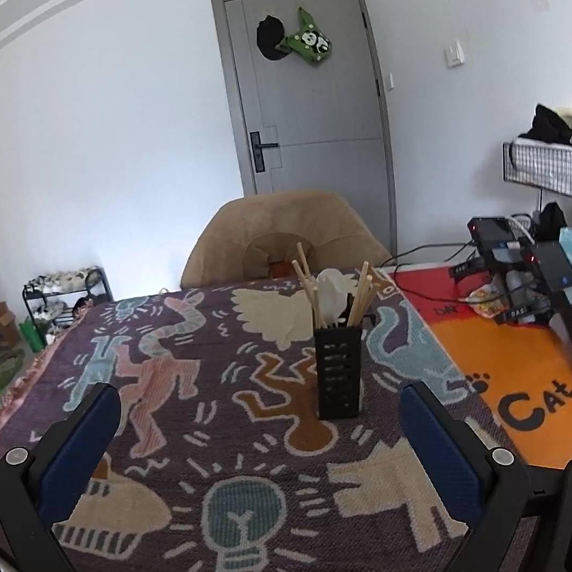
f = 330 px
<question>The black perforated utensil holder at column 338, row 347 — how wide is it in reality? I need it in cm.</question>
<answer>4.4 cm</answer>
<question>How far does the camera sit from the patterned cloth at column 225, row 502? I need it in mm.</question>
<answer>268 mm</answer>
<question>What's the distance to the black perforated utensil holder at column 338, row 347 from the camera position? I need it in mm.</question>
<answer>308 mm</answer>
